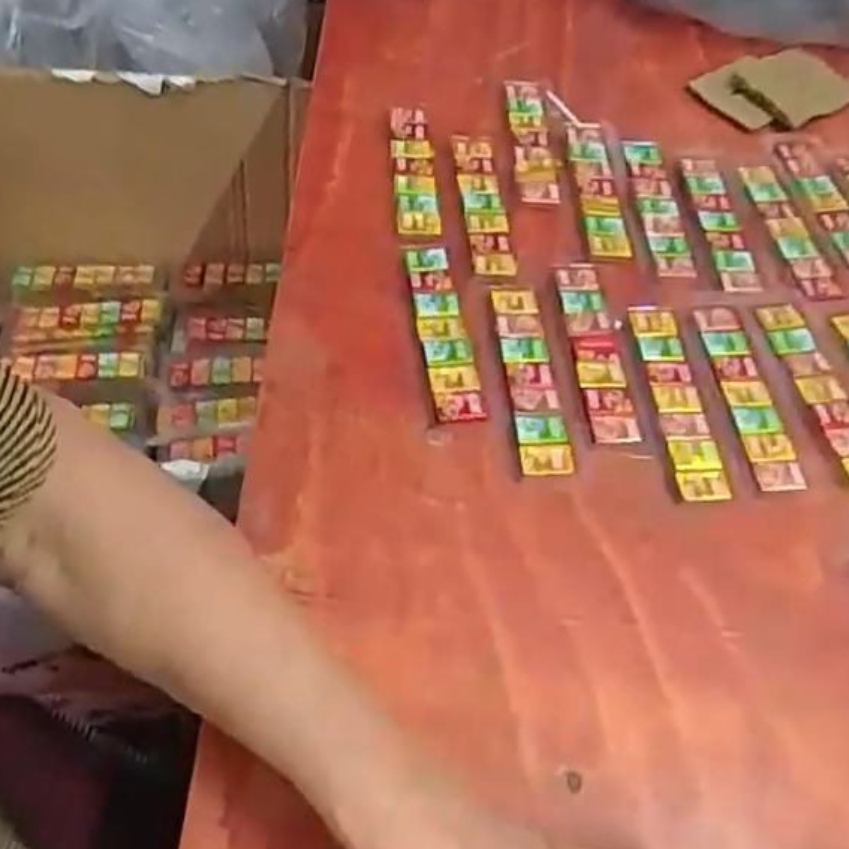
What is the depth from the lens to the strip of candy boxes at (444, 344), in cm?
49.3
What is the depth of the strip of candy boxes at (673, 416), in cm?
48.1
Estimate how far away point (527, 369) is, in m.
0.478
